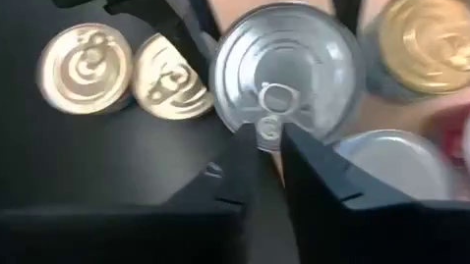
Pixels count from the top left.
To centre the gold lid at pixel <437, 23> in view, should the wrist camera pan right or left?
right

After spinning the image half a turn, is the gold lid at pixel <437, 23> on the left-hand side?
yes

